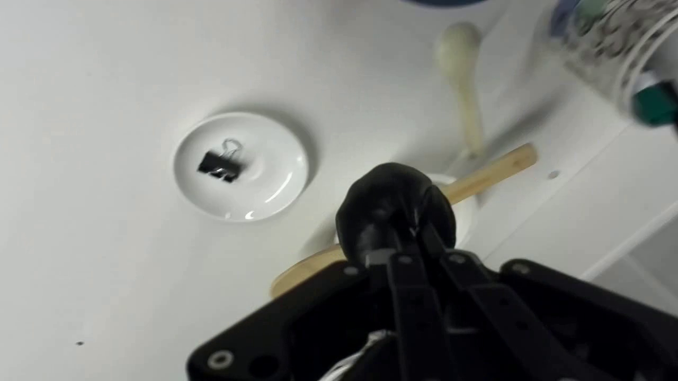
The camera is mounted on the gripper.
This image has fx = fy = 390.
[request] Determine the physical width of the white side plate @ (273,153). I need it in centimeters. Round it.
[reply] 13 cm.
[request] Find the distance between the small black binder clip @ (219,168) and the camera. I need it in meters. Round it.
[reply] 0.36 m.
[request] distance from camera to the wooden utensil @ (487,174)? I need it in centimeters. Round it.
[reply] 40 cm.
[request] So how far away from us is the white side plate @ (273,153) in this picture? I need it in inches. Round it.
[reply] 15 in.
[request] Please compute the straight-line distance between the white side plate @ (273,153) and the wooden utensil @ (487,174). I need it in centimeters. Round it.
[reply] 22 cm.
